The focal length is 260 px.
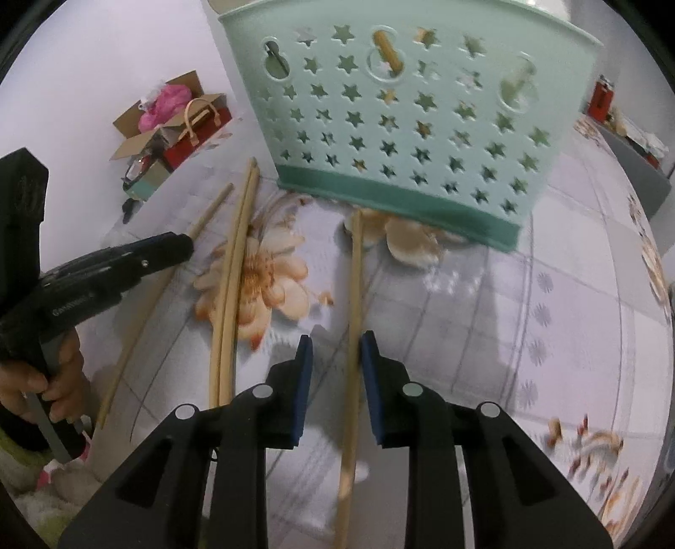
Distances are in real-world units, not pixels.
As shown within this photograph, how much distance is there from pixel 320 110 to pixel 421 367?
0.478 feet

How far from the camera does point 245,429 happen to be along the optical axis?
60mm

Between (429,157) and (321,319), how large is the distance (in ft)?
0.344

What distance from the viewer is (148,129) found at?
0.788 meters

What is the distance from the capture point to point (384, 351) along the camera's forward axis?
12.6 centimetres

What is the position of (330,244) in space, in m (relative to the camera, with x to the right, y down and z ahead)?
(-0.003, -0.022, 0.162)

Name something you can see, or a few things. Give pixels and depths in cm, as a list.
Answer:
- open cardboard box (169, 123): 74.9 cm
- mint-green basket (414, 118): 10.4 cm

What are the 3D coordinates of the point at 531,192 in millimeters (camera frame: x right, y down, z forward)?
(103, -45, 102)

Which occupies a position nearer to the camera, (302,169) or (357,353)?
(357,353)

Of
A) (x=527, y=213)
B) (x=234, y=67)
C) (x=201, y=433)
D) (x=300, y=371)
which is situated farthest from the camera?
(x=234, y=67)

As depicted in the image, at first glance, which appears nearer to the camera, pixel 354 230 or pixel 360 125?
pixel 360 125

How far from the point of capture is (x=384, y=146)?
0.127 metres

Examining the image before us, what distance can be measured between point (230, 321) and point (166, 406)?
72 millimetres

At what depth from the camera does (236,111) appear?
93.3 cm

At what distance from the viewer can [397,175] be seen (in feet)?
0.461

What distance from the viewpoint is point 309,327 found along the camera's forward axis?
138mm

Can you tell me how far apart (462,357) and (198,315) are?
0.157 m

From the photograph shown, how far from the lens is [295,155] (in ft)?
0.526
